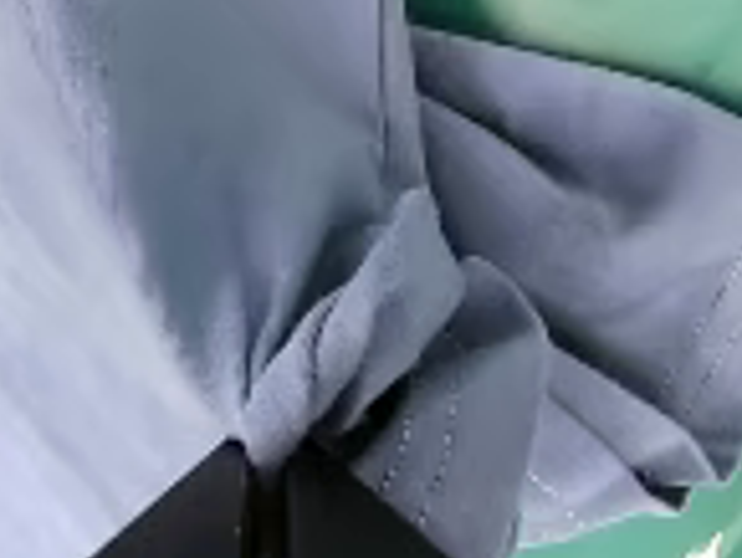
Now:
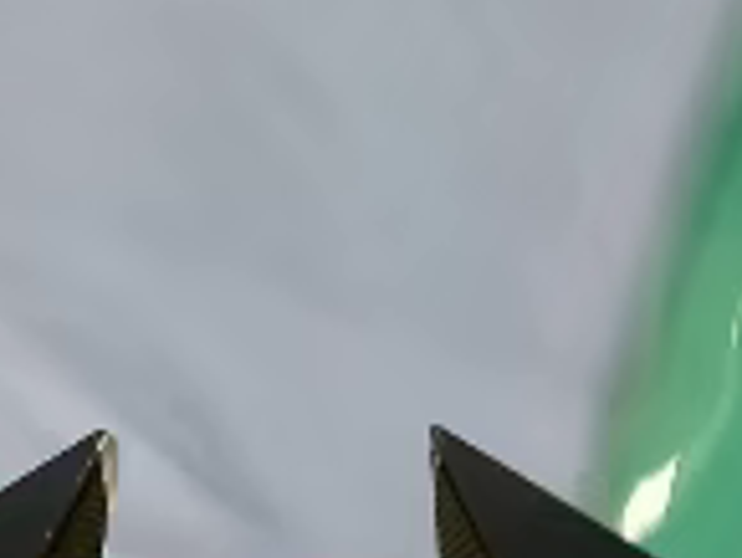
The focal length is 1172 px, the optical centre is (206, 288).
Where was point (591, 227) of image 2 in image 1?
out of view
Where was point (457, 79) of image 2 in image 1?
out of view
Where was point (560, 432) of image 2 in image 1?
out of view
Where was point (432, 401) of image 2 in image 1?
out of view
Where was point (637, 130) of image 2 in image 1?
out of view
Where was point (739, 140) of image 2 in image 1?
out of view
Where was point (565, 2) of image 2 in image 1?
out of view
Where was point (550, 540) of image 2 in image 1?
on the gripper
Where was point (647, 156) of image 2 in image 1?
out of view
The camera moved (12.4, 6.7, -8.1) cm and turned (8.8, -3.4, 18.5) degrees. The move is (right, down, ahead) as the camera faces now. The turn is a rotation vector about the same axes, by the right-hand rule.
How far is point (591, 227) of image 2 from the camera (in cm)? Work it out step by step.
Same point in image 1: out of view, so can't triangulate
Estimated depth ≈ 30.7 cm
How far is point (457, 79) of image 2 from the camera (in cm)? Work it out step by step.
Same point in image 1: out of view, so can't triangulate
Estimated depth ≈ 31.1 cm
